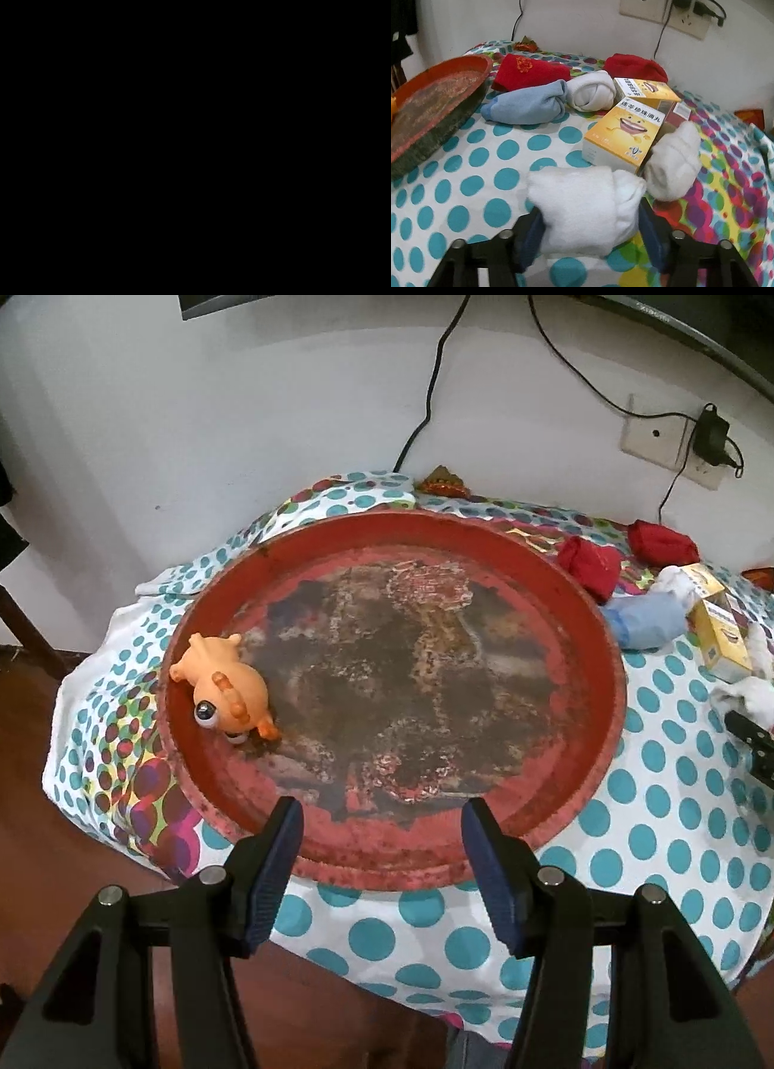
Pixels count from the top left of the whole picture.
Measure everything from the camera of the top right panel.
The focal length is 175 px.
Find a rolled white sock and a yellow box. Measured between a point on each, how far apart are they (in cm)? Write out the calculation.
Rolled white sock: pixel (585, 209), depth ≈ 9.3 cm
Yellow box: pixel (622, 136), depth ≈ 14.4 cm
Gap across the image ≈ 5.4 cm
Depth gap = 14.4 - 9.3 = 5.1 cm
Straight-line distance = √(gap across the image² + depth gap²) = √(5.4² + 5.1²) = 7.4 cm
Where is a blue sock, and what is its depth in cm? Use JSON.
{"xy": [528, 105], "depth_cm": 15.7}
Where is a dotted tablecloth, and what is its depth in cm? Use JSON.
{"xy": [465, 190], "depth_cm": 12.3}
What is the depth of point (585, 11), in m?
0.267
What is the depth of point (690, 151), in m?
0.127
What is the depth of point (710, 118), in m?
0.246
